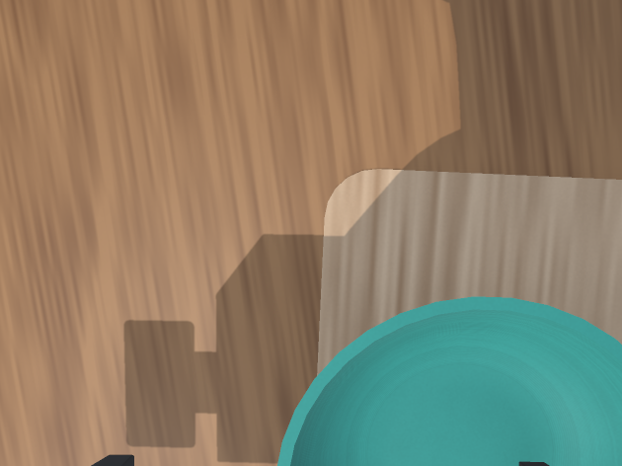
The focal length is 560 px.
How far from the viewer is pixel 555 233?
15.0 centimetres

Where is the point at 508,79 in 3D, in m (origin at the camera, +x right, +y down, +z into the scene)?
(0.053, -0.041, 0.148)

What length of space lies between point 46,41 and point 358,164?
0.091 metres

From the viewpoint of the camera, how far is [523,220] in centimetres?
15.1

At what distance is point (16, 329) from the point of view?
0.160m

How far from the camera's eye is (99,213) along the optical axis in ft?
0.510

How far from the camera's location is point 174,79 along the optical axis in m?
0.151

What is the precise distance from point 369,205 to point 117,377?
0.285ft

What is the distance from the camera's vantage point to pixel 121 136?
0.153 metres

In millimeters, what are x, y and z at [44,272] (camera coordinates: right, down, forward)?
(-75, 11, 158)

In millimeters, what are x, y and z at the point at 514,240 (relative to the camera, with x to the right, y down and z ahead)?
(55, 2, 151)

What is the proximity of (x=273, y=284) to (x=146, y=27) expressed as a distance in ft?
0.255

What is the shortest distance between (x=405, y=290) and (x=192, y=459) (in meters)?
0.078

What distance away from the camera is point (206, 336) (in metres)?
0.158

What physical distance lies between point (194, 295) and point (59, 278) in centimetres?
3.8

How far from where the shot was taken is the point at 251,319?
15.7 cm

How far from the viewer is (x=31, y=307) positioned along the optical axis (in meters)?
0.159

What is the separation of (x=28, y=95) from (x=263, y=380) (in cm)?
10.2
